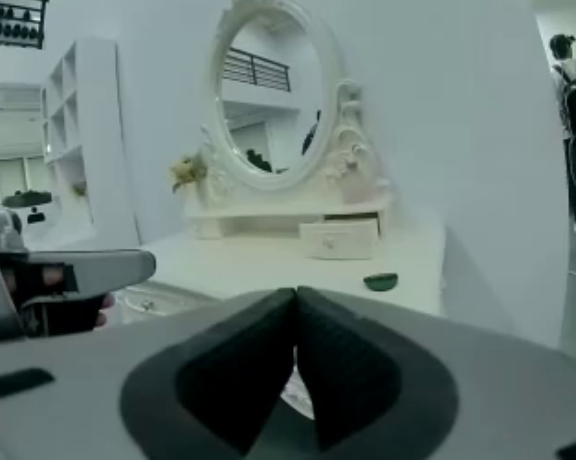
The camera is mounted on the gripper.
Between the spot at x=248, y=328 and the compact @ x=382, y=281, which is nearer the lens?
spot at x=248, y=328
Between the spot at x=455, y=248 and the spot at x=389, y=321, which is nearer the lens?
spot at x=389, y=321
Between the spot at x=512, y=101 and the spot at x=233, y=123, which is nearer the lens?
spot at x=512, y=101
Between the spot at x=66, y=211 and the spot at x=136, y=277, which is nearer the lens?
spot at x=136, y=277
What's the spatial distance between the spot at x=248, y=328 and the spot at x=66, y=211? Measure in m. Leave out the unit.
2.274
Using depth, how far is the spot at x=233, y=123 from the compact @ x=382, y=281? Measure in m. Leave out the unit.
0.804
